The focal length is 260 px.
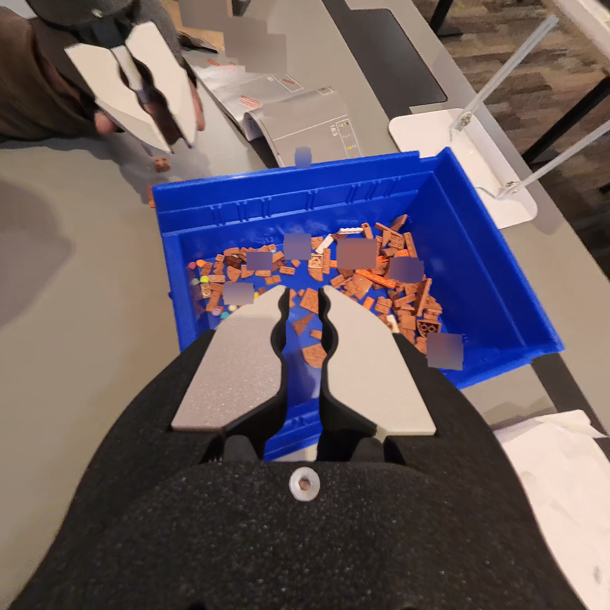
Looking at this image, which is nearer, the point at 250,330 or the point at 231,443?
the point at 231,443

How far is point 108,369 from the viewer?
248mm

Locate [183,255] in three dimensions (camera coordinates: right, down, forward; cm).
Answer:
(-11.6, -4.8, 24.6)

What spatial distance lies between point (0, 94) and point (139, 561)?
1.415 feet

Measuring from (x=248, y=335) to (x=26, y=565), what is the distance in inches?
11.54

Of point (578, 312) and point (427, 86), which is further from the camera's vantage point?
point (427, 86)

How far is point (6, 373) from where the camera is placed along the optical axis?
0.776 ft

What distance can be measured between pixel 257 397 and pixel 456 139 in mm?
501

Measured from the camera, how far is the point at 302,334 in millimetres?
280

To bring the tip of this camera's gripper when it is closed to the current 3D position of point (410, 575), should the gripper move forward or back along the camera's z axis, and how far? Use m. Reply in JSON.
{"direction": "back", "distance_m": 0.105}

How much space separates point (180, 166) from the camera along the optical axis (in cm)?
33.1

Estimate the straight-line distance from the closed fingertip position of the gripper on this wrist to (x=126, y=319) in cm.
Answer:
22.1

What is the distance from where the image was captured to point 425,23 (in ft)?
1.65

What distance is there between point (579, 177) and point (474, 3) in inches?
72.84

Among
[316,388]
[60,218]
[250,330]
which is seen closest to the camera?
[250,330]

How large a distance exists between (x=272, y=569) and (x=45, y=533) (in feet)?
0.98

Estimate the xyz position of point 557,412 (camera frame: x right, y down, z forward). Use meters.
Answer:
(0.288, 0.123, 0.292)

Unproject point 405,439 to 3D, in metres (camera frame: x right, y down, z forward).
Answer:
(0.024, 0.033, 0.062)

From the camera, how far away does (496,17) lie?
85.01 inches

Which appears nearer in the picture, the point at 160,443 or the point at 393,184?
the point at 160,443

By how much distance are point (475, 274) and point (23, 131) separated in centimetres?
52.3

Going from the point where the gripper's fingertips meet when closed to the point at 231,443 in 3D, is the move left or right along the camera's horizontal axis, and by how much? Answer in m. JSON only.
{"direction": "left", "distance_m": 0.017}

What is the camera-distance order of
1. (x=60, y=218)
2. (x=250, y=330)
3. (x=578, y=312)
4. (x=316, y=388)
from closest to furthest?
(x=250, y=330) → (x=316, y=388) → (x=60, y=218) → (x=578, y=312)

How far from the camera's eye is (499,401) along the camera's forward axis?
288mm

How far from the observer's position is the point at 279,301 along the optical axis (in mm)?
113

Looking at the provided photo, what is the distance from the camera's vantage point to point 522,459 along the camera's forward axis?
24.2cm

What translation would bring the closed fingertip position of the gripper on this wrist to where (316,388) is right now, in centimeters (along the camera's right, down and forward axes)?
(1.2, 9.5, 12.0)
